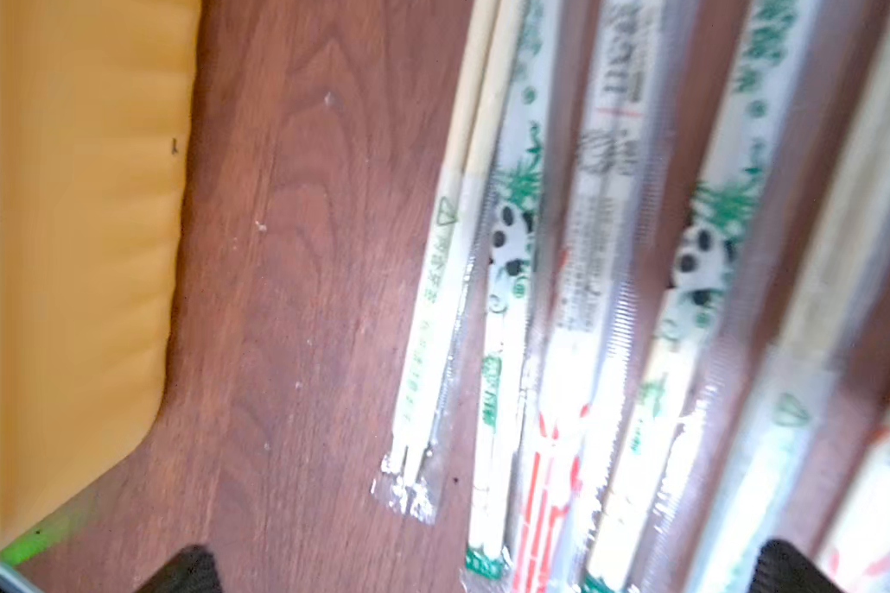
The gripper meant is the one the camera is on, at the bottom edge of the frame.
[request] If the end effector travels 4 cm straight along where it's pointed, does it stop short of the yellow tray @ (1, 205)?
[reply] yep
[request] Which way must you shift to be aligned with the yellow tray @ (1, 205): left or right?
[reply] left
